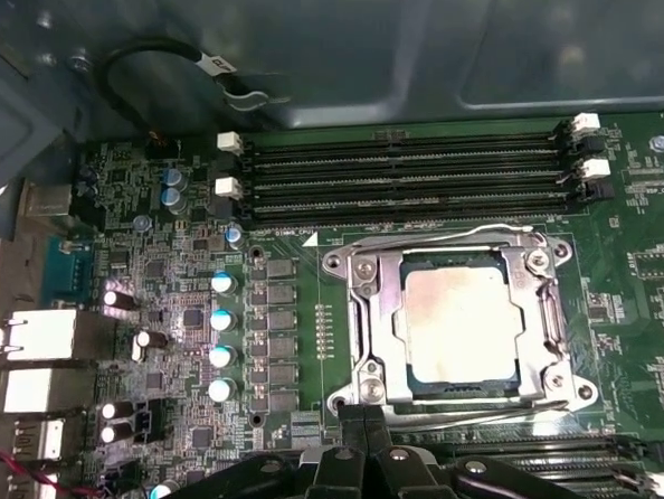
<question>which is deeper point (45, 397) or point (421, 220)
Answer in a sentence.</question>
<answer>Between point (45, 397) and point (421, 220), the object deeper in the scene is point (421, 220).</answer>
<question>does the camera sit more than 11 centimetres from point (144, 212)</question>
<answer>Yep</answer>
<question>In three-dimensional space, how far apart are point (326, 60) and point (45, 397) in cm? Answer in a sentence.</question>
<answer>In the real scene, point (326, 60) and point (45, 397) are separated by 15.3 centimetres, point to point.</answer>
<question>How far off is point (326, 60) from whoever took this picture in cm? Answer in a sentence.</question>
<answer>The camera sees point (326, 60) at a depth of 16.4 centimetres.</answer>
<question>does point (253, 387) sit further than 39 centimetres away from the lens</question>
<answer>Nope</answer>
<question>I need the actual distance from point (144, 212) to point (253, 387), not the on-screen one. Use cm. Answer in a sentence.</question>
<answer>The vector from point (144, 212) to point (253, 387) has a length of 8.9 centimetres.</answer>
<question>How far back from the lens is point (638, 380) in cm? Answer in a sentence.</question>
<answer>The camera sees point (638, 380) at a depth of 16.9 centimetres.</answer>
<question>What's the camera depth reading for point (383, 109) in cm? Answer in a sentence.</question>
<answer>The camera sees point (383, 109) at a depth of 19.4 centimetres.</answer>
